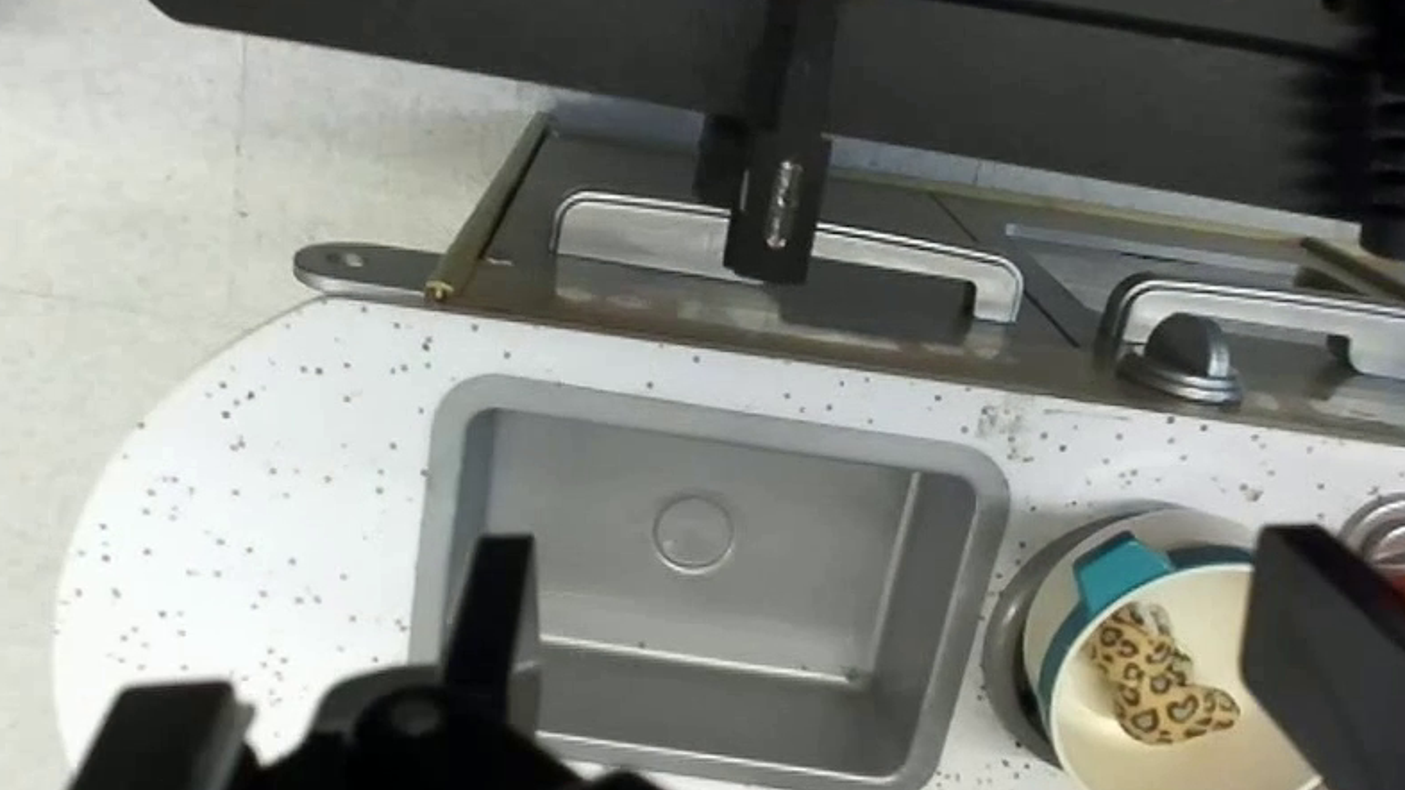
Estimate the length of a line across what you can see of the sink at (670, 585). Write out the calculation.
Actual size ≈ 26.3 cm
Endpoints: (419, 545), (976, 634)
Apparent size = √((976 − 419)² + (634 − 545)²) = 564 px
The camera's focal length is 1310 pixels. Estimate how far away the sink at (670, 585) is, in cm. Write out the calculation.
Depth = focal length × actual size / apparent size = 1310 × 26.3 / 564 = 61.1 cm
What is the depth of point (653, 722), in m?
0.656
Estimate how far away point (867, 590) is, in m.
0.671
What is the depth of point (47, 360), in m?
1.260
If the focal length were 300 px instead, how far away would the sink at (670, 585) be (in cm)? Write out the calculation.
Depth = focal length × actual size / apparent size = 300 × 26.3 / 564 = 14.0 cm
